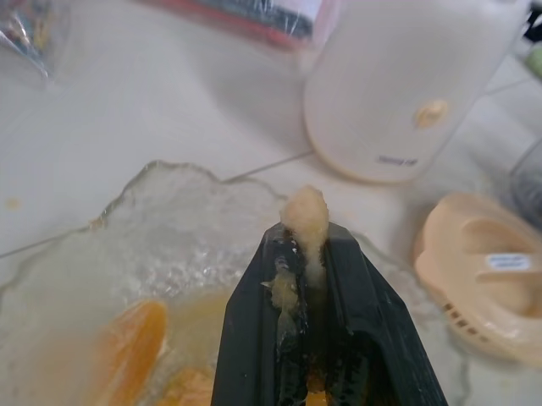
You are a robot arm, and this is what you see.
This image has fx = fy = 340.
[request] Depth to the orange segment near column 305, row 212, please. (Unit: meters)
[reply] The orange segment near column 305, row 212 sits about 0.081 meters away.
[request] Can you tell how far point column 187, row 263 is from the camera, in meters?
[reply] About 0.205 meters.
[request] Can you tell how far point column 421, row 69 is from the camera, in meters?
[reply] 0.219 meters.
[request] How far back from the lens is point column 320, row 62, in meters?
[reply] Around 0.267 meters.
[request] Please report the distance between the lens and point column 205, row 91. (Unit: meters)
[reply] 0.323 meters or so.
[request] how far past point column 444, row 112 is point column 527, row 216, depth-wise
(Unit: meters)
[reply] Around 0.071 meters deeper.
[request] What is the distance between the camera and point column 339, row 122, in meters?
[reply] Around 0.263 meters.
